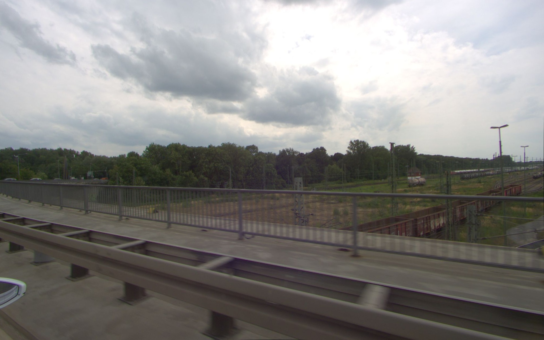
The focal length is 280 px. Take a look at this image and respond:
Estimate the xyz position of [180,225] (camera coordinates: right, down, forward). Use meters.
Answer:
(-2.36, 1.24, 7.17)

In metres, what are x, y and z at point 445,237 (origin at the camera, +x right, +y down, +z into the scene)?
(24.61, 8.43, 39.50)

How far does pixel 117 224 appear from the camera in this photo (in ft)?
24.3

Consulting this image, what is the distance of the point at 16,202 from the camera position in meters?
13.5

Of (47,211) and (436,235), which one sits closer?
(47,211)

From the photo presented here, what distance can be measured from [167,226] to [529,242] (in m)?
45.4

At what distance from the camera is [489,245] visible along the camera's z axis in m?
34.0

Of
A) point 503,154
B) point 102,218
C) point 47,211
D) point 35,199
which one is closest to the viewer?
point 102,218

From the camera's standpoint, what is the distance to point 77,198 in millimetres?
10315

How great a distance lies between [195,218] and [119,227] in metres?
2.02

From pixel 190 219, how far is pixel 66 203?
6.49 meters

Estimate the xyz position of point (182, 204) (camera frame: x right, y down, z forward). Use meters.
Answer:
(-2.25, 0.71, 6.98)

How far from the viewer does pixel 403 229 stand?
33.5 m

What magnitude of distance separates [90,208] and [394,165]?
174ft

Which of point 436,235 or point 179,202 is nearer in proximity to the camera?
point 179,202

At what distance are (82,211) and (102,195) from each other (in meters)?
1.70

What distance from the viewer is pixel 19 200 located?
1450 centimetres

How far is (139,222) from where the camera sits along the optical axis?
300 inches

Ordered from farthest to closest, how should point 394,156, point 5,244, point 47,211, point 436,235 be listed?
point 394,156, point 436,235, point 47,211, point 5,244

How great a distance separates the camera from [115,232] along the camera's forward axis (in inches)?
256

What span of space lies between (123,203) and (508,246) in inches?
1671

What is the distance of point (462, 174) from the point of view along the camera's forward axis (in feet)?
149

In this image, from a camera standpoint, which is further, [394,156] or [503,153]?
[394,156]
